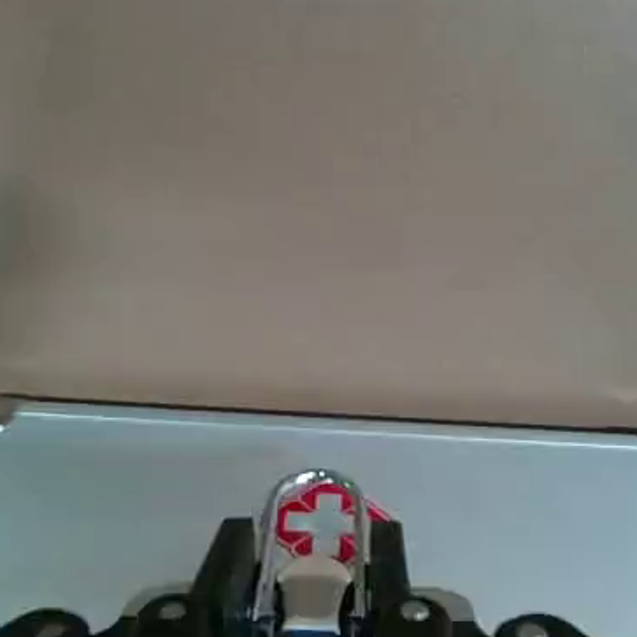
### Please say distance from gripper finger tip until the chrome latch near [316, 511]. Use centimetres. A rough figure will do. Tell me briefly.
3 cm from the fingertips.

